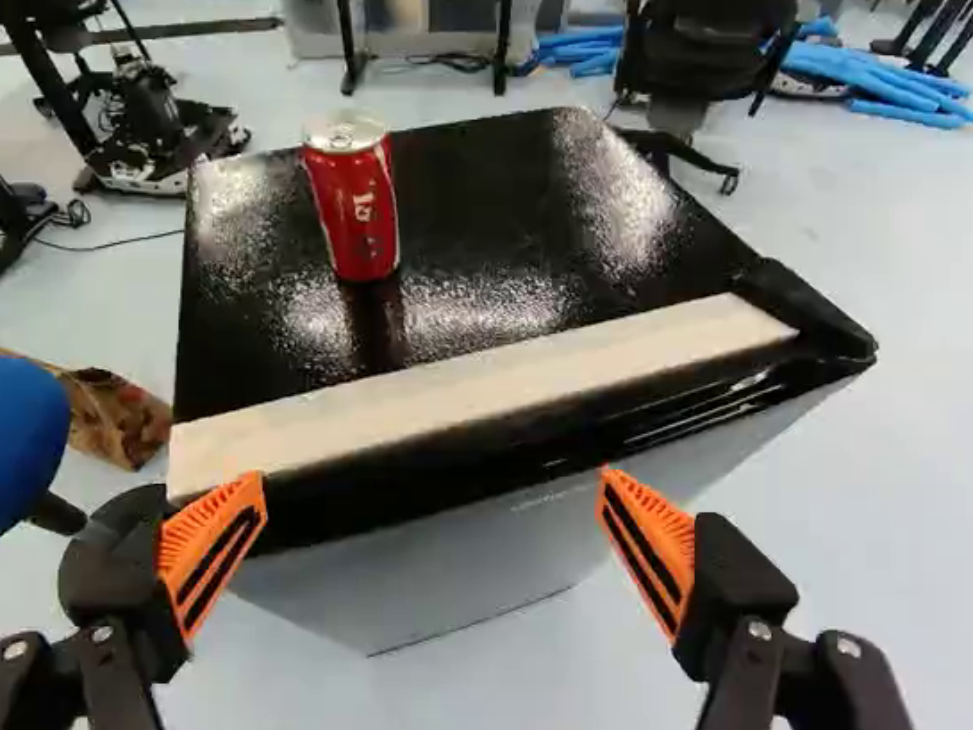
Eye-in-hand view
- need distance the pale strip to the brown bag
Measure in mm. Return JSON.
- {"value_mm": 1017}
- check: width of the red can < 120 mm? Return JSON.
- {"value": true}
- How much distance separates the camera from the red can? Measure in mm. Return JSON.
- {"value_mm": 286}
